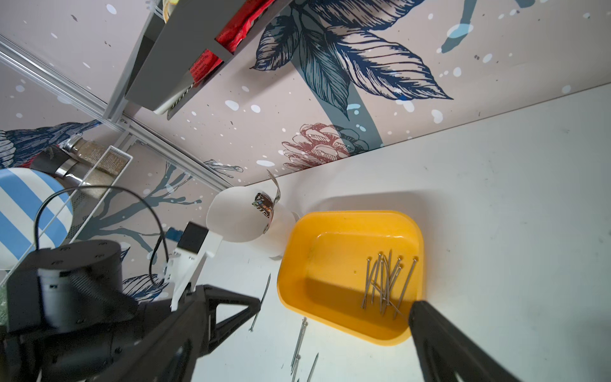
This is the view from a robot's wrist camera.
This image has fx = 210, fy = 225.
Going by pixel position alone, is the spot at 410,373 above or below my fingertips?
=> below
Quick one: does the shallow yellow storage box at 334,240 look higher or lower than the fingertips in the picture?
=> higher
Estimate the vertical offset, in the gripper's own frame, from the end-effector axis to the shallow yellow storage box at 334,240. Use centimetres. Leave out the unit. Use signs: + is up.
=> -19.3
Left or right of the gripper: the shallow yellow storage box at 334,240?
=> right
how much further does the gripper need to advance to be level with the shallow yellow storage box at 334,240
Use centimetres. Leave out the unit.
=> 28.1
